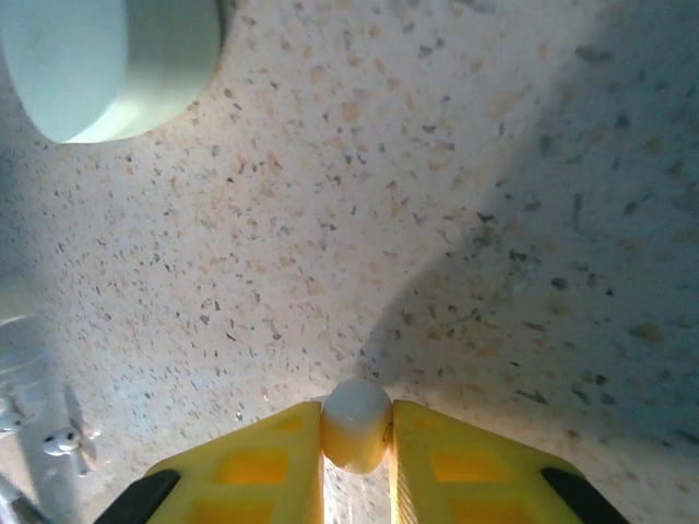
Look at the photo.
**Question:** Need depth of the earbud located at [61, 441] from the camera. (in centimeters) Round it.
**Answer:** 25 centimeters.

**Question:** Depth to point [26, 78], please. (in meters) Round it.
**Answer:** 0.10 meters.

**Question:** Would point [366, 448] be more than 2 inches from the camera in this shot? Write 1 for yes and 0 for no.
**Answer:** 1

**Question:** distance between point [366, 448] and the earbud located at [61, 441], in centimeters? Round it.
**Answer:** 25 centimeters.

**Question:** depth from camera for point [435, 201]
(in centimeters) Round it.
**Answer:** 8 centimeters.

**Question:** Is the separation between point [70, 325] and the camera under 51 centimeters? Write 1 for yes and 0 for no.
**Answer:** 1

